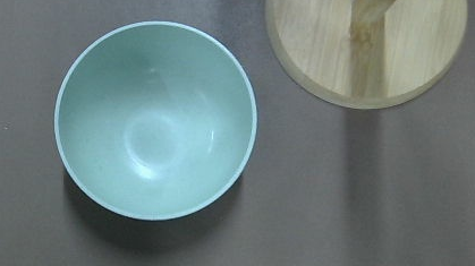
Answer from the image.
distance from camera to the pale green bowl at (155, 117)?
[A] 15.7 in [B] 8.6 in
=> A
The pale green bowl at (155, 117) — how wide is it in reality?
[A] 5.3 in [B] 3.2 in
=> A
